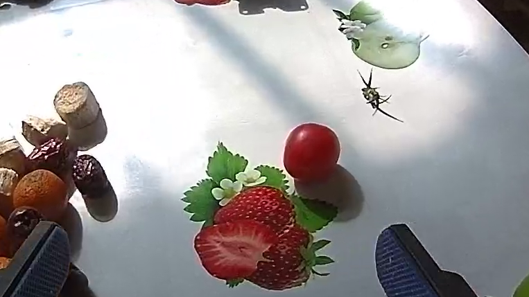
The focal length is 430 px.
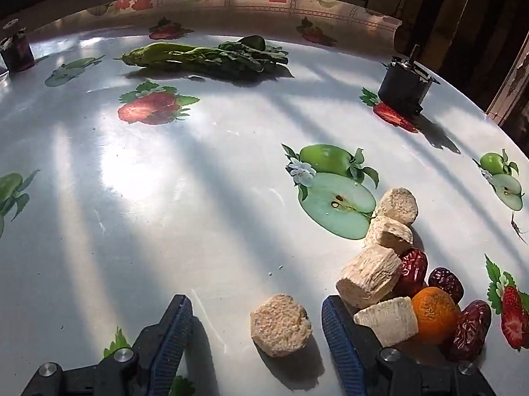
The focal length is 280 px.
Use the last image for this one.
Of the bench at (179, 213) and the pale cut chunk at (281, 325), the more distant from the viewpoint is the bench.
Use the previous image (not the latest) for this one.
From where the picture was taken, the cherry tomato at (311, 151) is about 0.211 m away.
